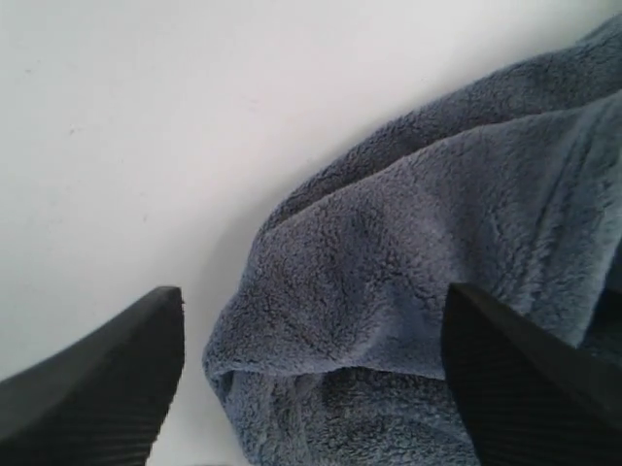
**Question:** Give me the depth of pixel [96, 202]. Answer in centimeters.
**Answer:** I'd estimate 24.8 cm.

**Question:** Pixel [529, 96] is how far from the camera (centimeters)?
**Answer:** I'd estimate 19.2 cm.

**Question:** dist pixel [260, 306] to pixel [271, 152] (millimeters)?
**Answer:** Approximately 91 mm.

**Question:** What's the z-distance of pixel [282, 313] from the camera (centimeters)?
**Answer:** Looks like 17.4 cm.

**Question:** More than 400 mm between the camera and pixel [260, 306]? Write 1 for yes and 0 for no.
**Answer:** 0

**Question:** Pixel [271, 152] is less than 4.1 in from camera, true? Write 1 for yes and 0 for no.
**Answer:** 0

